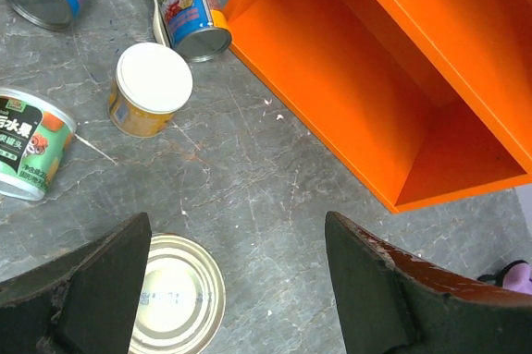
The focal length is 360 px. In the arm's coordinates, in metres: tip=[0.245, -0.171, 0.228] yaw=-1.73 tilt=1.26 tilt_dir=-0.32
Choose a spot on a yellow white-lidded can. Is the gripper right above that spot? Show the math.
Yellow white-lidded can: pixel (153, 85)
Going straight down, the gripper lands at: (166, 251)
Offset right in the image ≈ -0.011 m
Offset up in the image ≈ 0.144 m
Image right, in the arm's axes = (cos(yaw), sin(yaw)) = (cos(-1.73), sin(-1.73)) = (-0.159, -0.987)
Image up, in the arm's axes = (-sin(yaw), cos(yaw)) = (0.987, -0.159)
Move = offset right × image right + offset up × image up = -0.011 × (-0.159, -0.987) + 0.144 × (0.987, -0.159) = (0.144, -0.012) m
Target = tip + move = (0.245, -0.171) + (0.144, -0.012) = (0.389, -0.183) m
Distance to move = √(0.144² + (-0.012)²) = 0.144 m
Lined up (within 0.02 m)? 0.144 ≥ 0.02, so no
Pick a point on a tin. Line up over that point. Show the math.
Tin: pixel (181, 308)
Going straight down, the gripper lands at: (166, 251)
Offset right in the image ≈ 0.014 m
Offset up in the image ≈ -0.035 m
Image right, in the arm's axes = (cos(yaw), sin(yaw)) = (cos(-1.73), sin(-1.73)) = (-0.159, -0.987)
Image up, in the arm's axes = (-sin(yaw), cos(yaw)) = (0.987, -0.159)
Move = offset right × image right + offset up × image up = 0.014 × (-0.159, -0.987) + (-0.035) × (0.987, -0.159) = (-0.037, -0.008) m
Target = tip + move = (0.245, -0.171) + (-0.037, -0.008) = (0.208, -0.179) m
Distance to move = √((-0.037)² + (-0.008)²) = 0.038 m
Lined up to begin with (within 0.02 m)? 0.038 ≥ 0.02, so no
